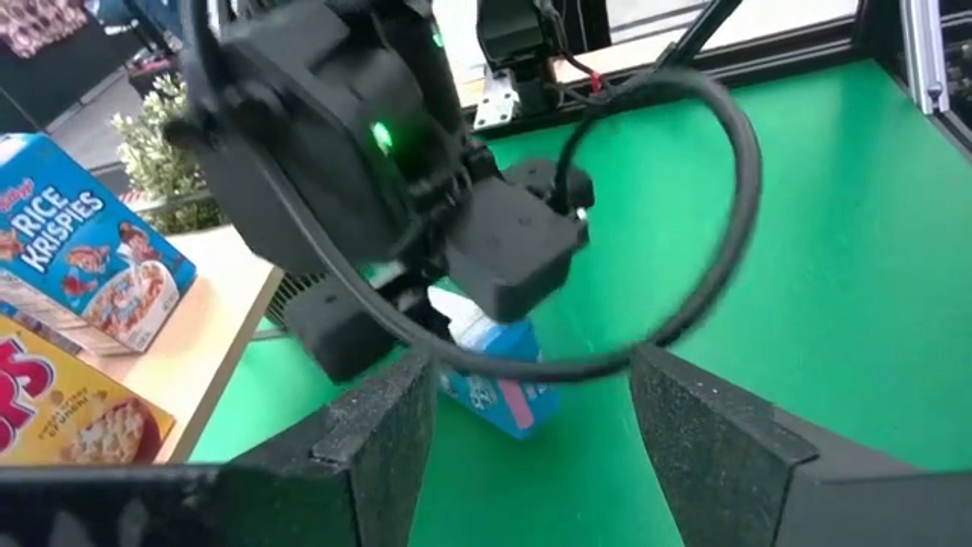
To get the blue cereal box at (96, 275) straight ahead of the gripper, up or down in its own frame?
down
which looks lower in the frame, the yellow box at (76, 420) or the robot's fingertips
the yellow box at (76, 420)
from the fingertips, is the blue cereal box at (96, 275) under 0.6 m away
yes
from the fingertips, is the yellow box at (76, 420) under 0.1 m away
no
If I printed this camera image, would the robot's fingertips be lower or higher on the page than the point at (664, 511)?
higher
